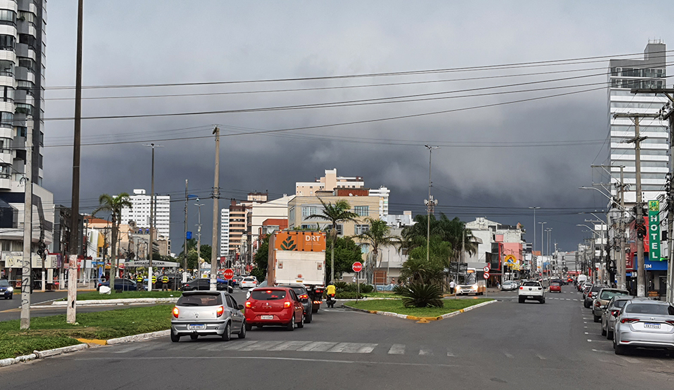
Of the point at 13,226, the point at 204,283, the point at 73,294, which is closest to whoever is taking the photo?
the point at 73,294

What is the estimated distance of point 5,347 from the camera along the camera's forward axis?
16.1 metres

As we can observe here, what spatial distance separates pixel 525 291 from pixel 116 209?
34.2 meters

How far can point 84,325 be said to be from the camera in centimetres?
2411

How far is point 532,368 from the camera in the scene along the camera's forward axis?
601 inches

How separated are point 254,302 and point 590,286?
136 ft

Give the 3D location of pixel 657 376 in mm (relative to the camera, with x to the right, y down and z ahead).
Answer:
(6789, 3855, 14836)

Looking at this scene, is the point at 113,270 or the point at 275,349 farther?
the point at 113,270

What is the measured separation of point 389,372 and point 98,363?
6343 mm

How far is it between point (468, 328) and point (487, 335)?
11.5 ft

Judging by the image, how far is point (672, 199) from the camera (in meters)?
35.0

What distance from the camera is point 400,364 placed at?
596 inches

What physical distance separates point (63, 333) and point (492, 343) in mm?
12850

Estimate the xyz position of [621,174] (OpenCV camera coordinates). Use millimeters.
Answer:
(22591, -1604, 55562)

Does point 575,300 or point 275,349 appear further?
point 575,300

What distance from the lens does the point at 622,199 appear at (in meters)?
55.2

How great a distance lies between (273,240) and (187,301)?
1833cm

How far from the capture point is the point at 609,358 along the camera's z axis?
18.5 m

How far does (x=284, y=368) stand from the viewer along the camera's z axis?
1407 centimetres

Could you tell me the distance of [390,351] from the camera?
1817 cm

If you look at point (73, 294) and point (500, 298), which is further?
point (500, 298)

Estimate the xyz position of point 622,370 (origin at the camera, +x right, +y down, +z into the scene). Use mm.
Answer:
(6374, 3928, 15641)

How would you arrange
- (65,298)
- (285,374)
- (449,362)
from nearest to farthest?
(285,374) < (449,362) < (65,298)
